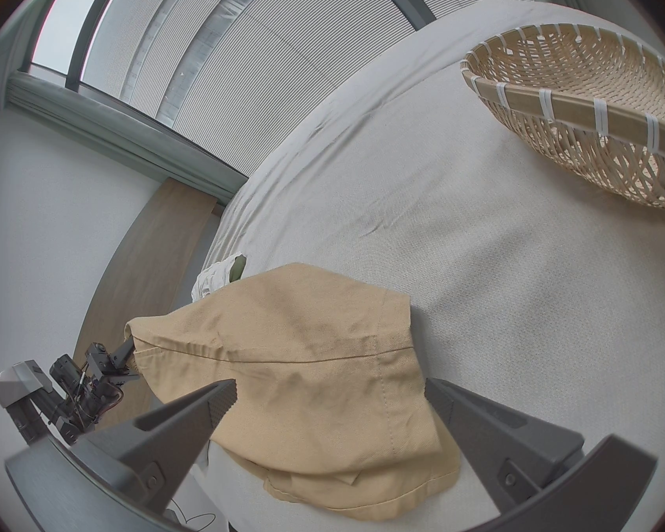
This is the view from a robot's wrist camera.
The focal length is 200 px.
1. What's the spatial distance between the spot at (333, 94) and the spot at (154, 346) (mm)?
1060 mm
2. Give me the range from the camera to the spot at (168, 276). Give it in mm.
876 mm
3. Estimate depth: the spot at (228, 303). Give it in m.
0.214 m
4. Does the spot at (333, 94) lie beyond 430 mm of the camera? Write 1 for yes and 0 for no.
1
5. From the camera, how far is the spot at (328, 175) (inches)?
14.5 in
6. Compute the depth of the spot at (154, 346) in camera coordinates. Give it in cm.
18.1 cm
